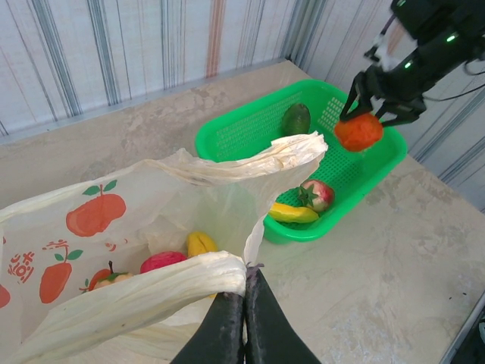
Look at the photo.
Prompt: I wonder if the dark green avocado located at column 295, row 118 is further away from the camera than the yellow banana located at column 291, row 213. True or false?
Response: true

Prompt: Tell me if point column 282, row 136 is beyond 100 centimeters from the camera. True or false?
Response: false

Prompt: Kindly provide the distance between the yellow banana located at column 291, row 213 and the dark green avocado located at column 295, row 118. A rough figure will do. Tell me briefly.
Response: approx 22 centimeters

